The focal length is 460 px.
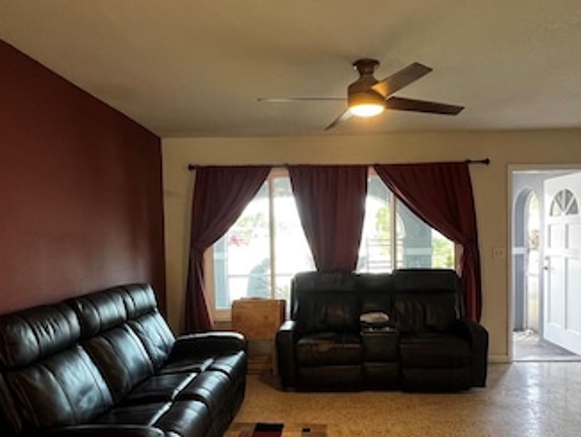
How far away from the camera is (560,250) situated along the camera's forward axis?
17.6 feet

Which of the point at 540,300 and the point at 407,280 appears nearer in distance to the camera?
the point at 407,280

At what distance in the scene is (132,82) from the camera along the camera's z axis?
10.7 feet

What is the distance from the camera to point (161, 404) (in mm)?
2573

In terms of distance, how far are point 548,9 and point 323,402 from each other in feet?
10.2

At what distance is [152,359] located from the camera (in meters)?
3.30

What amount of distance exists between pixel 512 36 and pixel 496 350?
347 cm

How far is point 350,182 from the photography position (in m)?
4.90

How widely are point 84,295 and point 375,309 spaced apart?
8.75 feet

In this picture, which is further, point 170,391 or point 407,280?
point 407,280

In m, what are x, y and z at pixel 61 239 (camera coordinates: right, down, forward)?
(-1.48, 0.15, 3.02)

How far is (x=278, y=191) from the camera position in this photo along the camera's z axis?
5.14 meters

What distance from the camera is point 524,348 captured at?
5.40 metres

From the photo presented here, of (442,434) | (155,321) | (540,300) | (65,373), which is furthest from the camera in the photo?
(540,300)

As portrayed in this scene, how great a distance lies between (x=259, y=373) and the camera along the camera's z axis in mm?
4531

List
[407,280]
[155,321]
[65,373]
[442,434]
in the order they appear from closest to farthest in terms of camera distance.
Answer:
[65,373], [442,434], [155,321], [407,280]

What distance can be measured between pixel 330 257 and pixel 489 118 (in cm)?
204

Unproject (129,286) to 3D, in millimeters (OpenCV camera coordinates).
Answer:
(-1267, 548, 3630)

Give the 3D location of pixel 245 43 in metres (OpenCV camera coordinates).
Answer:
(-0.24, -0.93, 2.56)

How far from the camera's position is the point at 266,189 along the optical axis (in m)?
5.14

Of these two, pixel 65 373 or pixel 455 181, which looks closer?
pixel 65 373

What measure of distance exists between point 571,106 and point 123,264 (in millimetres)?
4028

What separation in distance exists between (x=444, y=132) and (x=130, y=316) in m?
3.57
